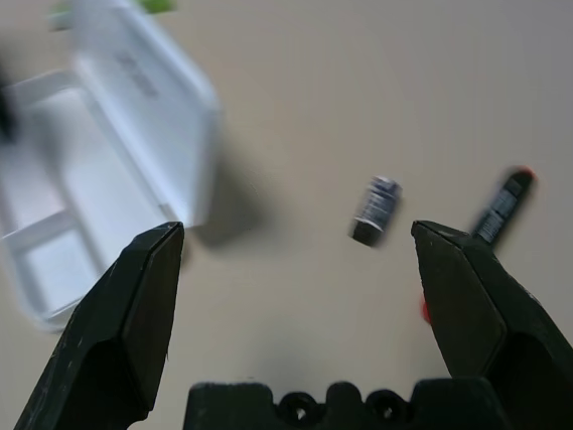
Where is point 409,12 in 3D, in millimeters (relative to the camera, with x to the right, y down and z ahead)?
(120, -198, 390)

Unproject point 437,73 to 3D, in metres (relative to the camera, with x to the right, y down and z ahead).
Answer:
(0.126, -0.118, 0.334)

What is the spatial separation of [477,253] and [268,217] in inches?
6.40

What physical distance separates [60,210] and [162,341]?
16.9cm

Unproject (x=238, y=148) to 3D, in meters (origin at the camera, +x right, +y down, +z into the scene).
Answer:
(-0.034, -0.047, 0.278)

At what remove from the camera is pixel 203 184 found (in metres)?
0.19

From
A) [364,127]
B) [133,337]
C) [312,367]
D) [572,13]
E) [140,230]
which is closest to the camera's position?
[133,337]

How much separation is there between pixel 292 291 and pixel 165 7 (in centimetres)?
31.7

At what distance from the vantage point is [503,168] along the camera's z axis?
0.27 m

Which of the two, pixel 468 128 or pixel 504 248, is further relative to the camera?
pixel 468 128

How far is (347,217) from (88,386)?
19.4 cm

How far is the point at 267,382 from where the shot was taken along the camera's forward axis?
188mm

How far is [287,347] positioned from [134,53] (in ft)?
0.59

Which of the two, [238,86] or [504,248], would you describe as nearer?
[504,248]

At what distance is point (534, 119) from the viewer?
0.30 metres

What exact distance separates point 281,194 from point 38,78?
225mm

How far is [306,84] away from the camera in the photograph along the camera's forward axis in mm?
319

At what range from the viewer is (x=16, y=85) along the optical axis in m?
0.30

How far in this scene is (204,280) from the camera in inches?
8.58

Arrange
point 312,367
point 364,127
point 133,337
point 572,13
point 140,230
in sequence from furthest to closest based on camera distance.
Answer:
1. point 572,13
2. point 364,127
3. point 140,230
4. point 312,367
5. point 133,337

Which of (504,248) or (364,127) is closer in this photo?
(504,248)

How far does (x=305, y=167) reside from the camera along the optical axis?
0.27m

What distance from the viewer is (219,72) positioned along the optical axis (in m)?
0.33
